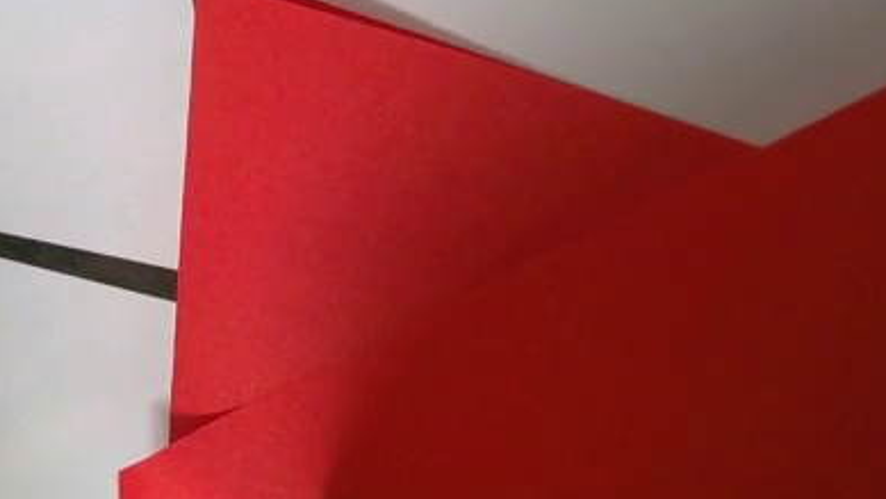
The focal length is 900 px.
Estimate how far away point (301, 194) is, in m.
0.085
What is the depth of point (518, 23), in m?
0.065
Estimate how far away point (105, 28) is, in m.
0.099
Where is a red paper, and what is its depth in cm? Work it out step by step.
Position in the image: (376, 167)
Endpoints: (309, 0), (458, 289)
Apparent size = √((458 − 309)² + (289 − 0)²) = 325 px
Actual size ≈ 2.8 cm
Distance = focal length × actual size / apparent size = 900 × 2.8 / 325 = 7.8 cm
